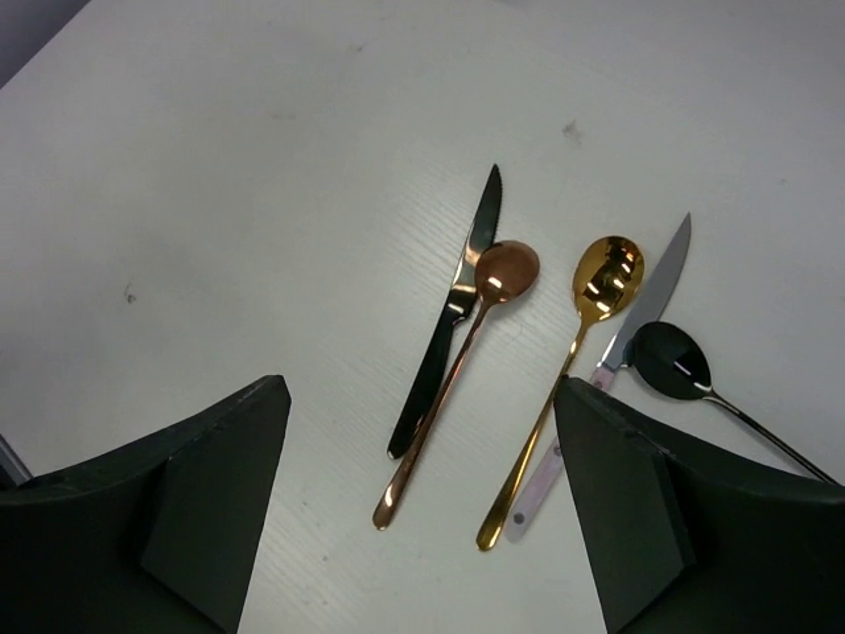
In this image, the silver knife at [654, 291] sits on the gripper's right.
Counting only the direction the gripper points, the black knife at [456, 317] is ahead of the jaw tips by 143 mm.
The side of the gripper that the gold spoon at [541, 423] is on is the right.
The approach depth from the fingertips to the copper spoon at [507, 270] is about 163 mm.
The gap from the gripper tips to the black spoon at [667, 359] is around 211 mm.
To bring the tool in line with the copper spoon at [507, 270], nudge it right.
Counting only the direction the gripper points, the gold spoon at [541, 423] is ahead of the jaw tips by 77 mm.
